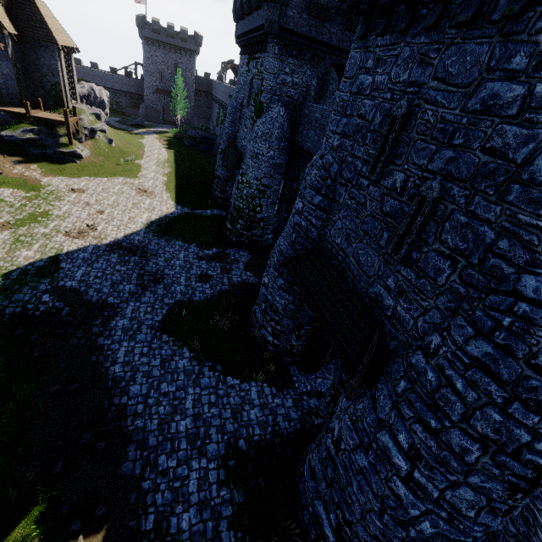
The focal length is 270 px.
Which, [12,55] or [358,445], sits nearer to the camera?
[358,445]

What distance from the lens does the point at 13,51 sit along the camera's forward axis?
25.0 m

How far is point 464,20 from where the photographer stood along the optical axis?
18.0 ft

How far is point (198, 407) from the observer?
10938 millimetres

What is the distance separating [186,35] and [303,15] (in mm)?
50744

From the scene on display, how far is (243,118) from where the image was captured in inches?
899

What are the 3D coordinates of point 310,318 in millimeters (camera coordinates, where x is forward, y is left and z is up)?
(11516, -1673, -2033)

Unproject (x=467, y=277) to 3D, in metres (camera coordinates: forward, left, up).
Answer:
(5.54, -4.03, -0.13)

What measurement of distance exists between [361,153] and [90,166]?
3018 centimetres

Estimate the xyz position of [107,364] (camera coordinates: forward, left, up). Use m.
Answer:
(11.55, 6.95, -3.99)

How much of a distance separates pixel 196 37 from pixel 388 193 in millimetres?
65573

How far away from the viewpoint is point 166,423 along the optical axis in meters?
10.2

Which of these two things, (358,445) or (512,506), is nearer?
(512,506)

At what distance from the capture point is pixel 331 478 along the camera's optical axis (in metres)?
8.22

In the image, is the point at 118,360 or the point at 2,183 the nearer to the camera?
the point at 118,360

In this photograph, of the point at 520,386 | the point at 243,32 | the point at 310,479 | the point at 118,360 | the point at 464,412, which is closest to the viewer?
the point at 520,386

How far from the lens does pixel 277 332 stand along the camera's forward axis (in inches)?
533

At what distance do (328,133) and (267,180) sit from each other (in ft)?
34.4

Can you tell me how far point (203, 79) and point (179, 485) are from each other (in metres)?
71.9

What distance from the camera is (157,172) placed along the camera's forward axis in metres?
32.1

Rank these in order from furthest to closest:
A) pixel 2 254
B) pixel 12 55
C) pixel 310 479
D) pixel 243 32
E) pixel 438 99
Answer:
pixel 12 55, pixel 243 32, pixel 2 254, pixel 310 479, pixel 438 99

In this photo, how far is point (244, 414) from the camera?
1119cm

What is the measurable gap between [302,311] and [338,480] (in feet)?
20.3
